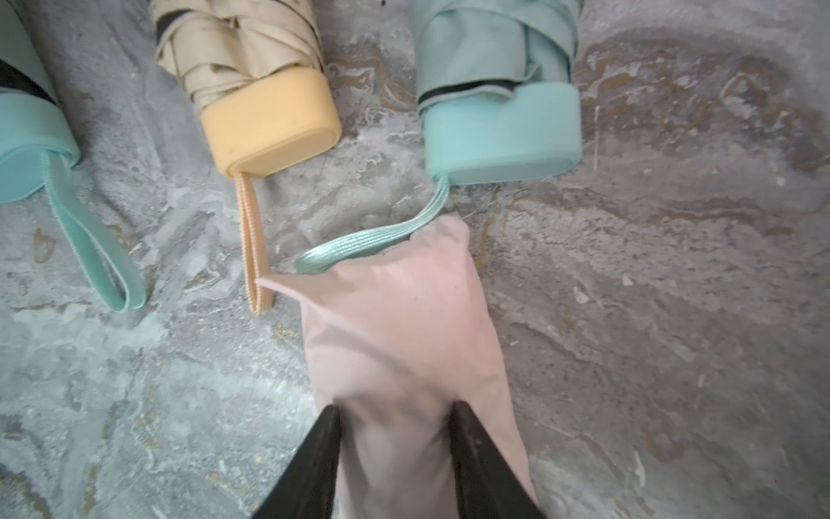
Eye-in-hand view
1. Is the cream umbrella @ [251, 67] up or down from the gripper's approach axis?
up
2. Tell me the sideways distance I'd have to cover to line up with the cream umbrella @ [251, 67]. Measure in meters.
0.058 left
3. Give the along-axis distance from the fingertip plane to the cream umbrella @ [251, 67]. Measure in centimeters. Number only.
6.7
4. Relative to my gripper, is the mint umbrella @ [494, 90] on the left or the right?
right
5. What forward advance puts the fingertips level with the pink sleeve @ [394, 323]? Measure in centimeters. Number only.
1.1
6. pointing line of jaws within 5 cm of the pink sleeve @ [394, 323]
Yes
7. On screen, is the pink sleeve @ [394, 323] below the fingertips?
No
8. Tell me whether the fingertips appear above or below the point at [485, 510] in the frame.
Above
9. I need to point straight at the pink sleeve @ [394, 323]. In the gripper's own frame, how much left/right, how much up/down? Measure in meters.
0.002 left, 0.029 up
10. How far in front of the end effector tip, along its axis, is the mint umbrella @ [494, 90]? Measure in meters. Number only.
0.047
